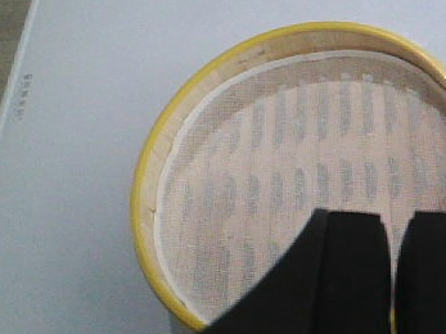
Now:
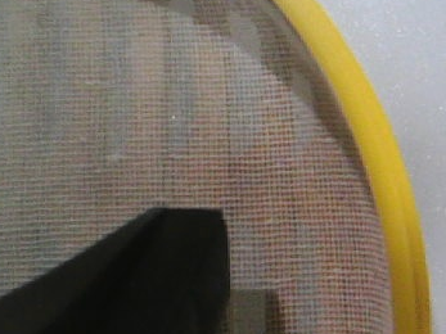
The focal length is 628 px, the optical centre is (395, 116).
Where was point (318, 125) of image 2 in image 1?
[440, 118]
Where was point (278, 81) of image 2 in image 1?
[424, 106]
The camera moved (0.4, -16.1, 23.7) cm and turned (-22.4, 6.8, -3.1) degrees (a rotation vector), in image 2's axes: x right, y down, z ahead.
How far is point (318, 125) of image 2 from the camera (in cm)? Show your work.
Match in image 1: (440, 118)
Lens distortion: small
With the camera's turn undone = (440, 118) rotated by (22.4, -6.8, 3.1) degrees = (372, -140)
Shift in y = -140 - 125 = -265 px
Pixels from centre = -140 - 116 = -256 px
Depth = (focal length * move down - pixels from centre * move ahead) / shift = (628 * (-16.1) - (-256) * 23.7) / (-265) = (-10110.8 - (-6067.2)) / (-265) = -4043.6 / (-265) = 15.3 cm
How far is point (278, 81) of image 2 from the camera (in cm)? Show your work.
Match in image 1: (424, 106)
Lens distortion: small
With the camera's turn undone = (424, 106) rotated by (22.4, -6.8, 3.1) degrees = (355, -155)
Shift in y = -155 - 81 = -236 px
Pixels from centre = -155 - 116 = -271 px
Depth = (focal length * move down - pixels from centre * move ahead) / shift = (628 * (-16.1) - (-271) * 23.7) / (-236) = (-10110.8 - (-6422.7)) / (-236) = -3688.1 / (-236) = 15.6 cm
